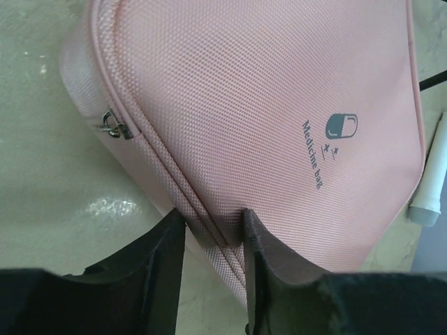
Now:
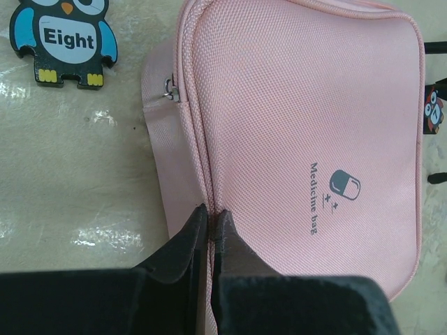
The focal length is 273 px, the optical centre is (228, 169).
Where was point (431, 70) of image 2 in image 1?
out of view
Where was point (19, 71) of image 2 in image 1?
out of view
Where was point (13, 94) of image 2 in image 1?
out of view
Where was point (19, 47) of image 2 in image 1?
out of view
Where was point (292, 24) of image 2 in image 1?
out of view
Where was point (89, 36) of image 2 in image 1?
out of view
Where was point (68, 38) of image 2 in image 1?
out of view
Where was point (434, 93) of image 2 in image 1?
out of view
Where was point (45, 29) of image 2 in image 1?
out of view
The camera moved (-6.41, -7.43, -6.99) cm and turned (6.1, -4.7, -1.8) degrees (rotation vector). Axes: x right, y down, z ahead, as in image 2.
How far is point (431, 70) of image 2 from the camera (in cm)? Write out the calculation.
Match in image 1: out of view, so can't triangulate
Depth by eye ≈ 42.6 cm
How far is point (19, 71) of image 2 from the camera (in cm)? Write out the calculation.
Match in image 1: out of view, so can't triangulate
Depth by eye ≈ 16.2 cm
